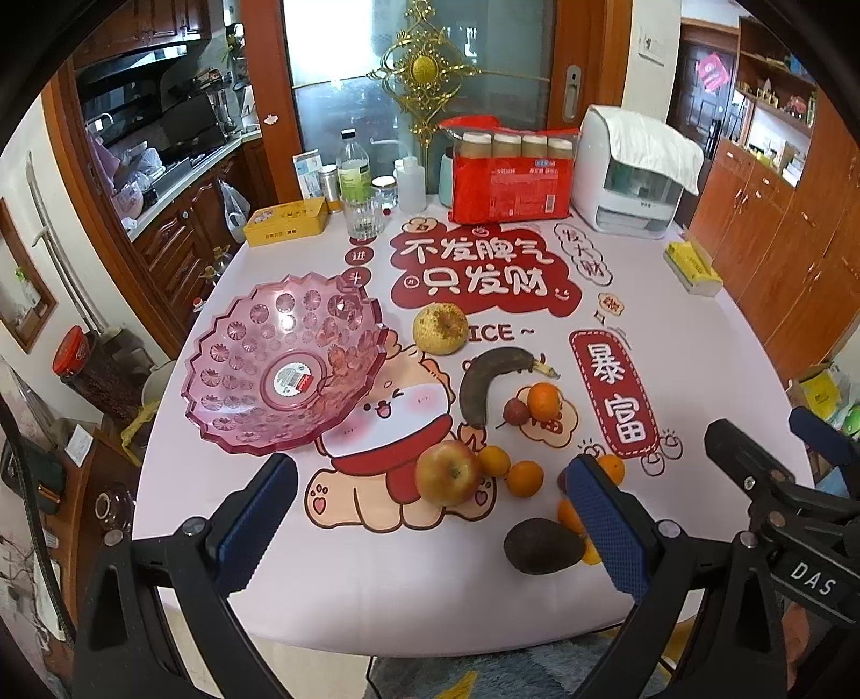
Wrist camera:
Prompt: The apple less wide than 150 millimeters?
Response: yes

Prompt: How distant is the pink bowl @ <279, 370> from the apple @ <449, 466>, in millimeters? Tell me briefly.
Response: The apple @ <449, 466> and the pink bowl @ <279, 370> sit about 277 millimeters from each other.

